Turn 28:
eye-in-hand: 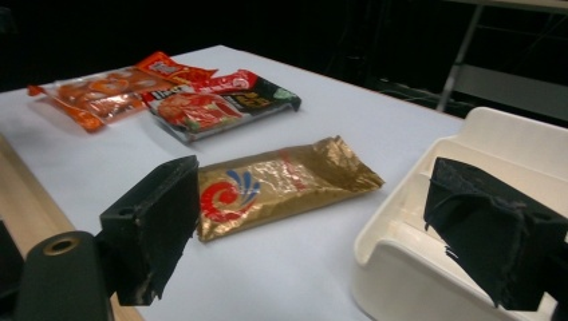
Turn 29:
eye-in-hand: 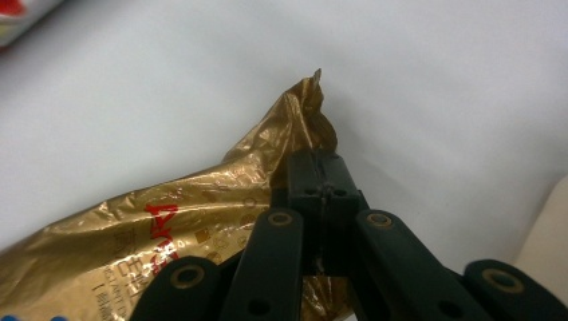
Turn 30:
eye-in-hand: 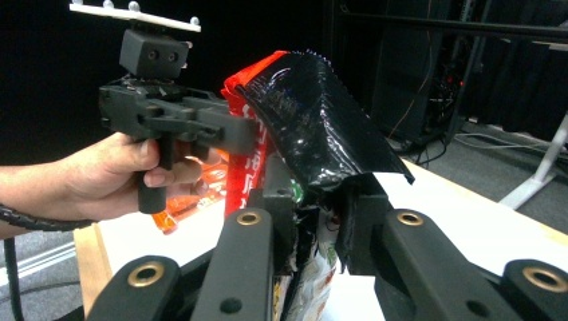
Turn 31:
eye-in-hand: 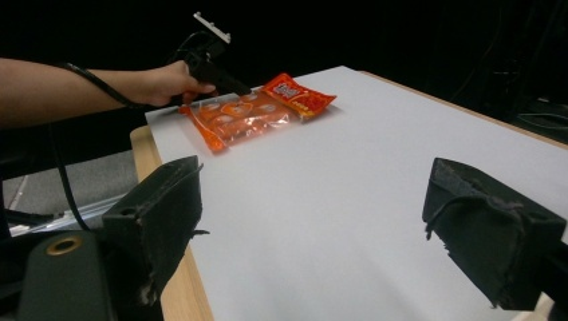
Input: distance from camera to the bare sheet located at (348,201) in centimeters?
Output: approximately 34.7 cm
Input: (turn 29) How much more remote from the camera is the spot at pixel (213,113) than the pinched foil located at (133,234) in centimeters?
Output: approximately 4.0 cm
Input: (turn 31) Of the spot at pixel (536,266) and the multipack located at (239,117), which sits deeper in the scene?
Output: the multipack located at (239,117)
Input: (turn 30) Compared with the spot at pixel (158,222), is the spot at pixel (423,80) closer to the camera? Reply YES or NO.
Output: NO
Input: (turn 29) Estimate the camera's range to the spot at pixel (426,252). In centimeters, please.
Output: approximately 6.1 cm
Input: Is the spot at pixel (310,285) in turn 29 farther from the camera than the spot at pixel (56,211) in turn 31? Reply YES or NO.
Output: NO
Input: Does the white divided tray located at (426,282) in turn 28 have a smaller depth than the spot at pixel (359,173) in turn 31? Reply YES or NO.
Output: YES
